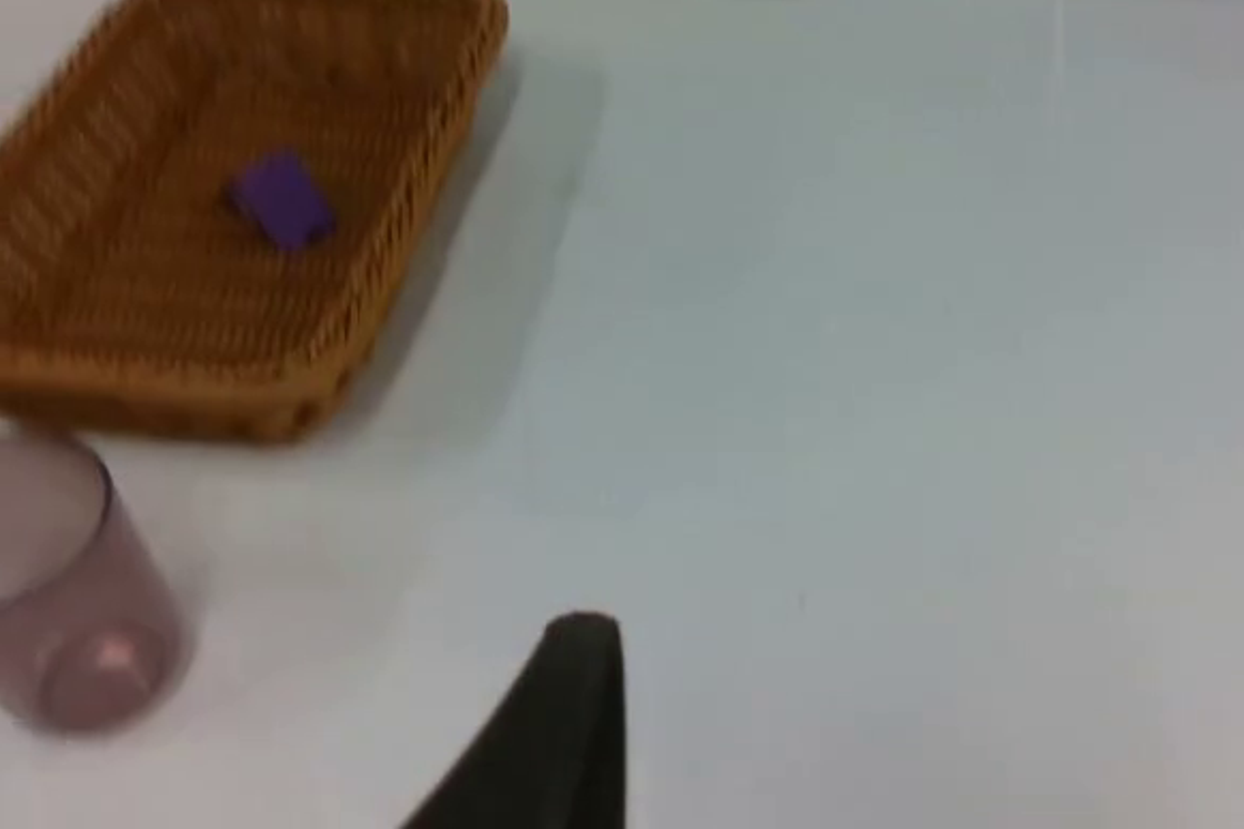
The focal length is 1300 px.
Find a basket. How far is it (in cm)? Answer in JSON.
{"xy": [215, 390], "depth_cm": 50.0}
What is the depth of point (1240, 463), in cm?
53.0
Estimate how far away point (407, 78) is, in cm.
70.8
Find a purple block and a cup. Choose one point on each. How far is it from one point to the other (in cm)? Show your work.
Purple block: at (279, 200), depth ≈ 61.6 cm
Cup: at (63, 583), depth ≈ 40.5 cm
Difference across the image ≈ 14.3 cm
Depth difference = 61.6 - 40.5 = 21.1 cm
Distance = √(difference across the image² + depth difference²) = √(14.3² + 21.1²) = 25.5 cm
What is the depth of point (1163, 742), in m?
0.45
